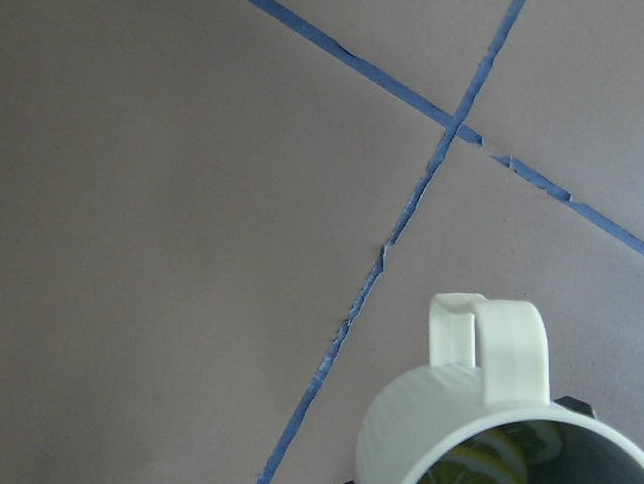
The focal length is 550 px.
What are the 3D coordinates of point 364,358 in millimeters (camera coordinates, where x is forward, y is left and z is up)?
(442, -34, -93)

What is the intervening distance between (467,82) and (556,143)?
0.095m

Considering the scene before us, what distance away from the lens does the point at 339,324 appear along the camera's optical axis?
43.2 cm

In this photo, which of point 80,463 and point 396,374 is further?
point 396,374

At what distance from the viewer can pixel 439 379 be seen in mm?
191

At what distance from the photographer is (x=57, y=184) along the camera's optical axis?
0.369 m

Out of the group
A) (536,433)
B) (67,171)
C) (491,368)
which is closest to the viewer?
(491,368)

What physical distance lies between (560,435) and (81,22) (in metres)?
0.355

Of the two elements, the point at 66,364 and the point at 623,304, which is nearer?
the point at 66,364

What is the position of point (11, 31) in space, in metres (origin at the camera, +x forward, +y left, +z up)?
(0.349, 0.192, 0.130)

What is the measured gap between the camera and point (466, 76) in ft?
1.390

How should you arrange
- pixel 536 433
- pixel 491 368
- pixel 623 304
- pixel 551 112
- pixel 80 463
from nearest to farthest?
pixel 491 368
pixel 536 433
pixel 80 463
pixel 551 112
pixel 623 304

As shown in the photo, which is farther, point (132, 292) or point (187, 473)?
point (187, 473)

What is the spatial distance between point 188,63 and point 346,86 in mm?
111

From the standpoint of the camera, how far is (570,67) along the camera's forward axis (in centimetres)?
44.3

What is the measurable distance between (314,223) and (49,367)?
210 mm

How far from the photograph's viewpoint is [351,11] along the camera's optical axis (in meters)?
0.395

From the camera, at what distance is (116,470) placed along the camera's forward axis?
408mm

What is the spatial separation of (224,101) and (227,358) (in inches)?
7.30

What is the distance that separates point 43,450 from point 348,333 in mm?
234

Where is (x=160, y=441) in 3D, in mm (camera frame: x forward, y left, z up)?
(412, 120, -148)

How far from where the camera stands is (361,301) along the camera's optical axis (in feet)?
1.422

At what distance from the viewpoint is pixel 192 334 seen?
406 millimetres
